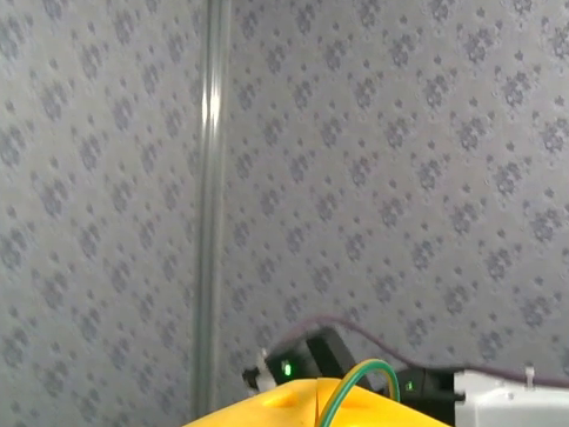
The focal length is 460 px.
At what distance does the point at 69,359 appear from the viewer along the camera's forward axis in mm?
681

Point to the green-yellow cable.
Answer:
(335,400)

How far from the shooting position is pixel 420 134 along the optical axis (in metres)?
0.73

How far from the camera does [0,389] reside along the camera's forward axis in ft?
1.95

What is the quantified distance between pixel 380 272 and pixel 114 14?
576 millimetres

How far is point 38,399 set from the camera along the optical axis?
640 millimetres

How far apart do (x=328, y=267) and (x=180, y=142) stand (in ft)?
1.15

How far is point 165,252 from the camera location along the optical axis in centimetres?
84.1

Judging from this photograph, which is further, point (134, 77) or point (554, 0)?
point (134, 77)

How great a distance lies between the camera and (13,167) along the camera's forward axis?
593 millimetres

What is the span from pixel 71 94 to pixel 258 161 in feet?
1.09

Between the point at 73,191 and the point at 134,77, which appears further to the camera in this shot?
the point at 134,77

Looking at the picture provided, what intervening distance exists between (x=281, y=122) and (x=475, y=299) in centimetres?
44.8

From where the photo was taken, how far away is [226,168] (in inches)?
35.60

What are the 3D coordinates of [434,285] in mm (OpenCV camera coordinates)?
(242, 116, 729)

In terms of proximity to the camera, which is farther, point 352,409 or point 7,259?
point 7,259

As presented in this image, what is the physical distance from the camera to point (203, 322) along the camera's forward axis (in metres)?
0.92

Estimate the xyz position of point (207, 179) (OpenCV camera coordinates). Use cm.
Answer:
(-14.7, -6.5, 89.9)
